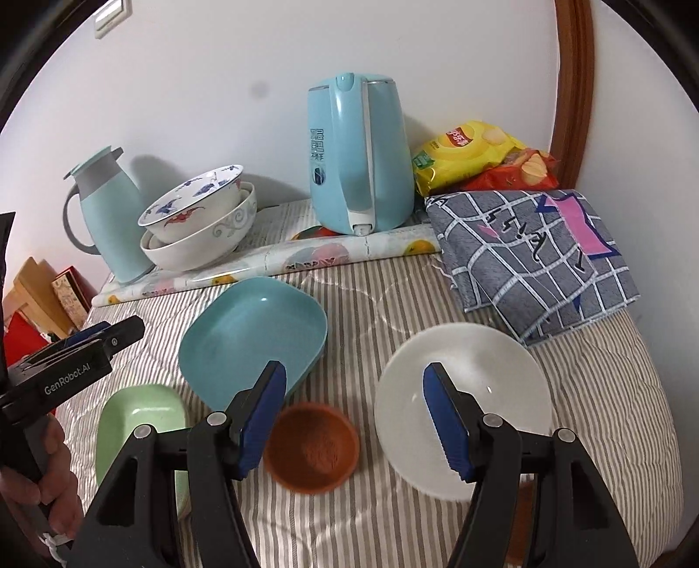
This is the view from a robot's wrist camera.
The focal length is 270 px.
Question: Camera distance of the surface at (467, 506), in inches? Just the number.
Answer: 5.7

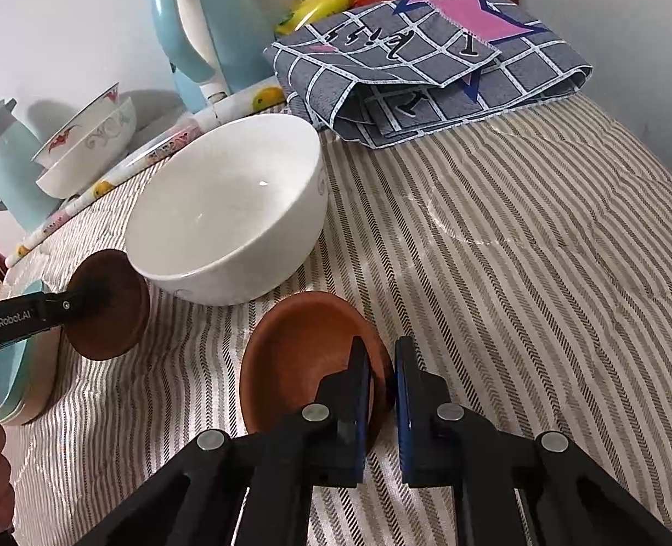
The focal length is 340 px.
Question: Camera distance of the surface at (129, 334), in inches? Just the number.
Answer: 7.0

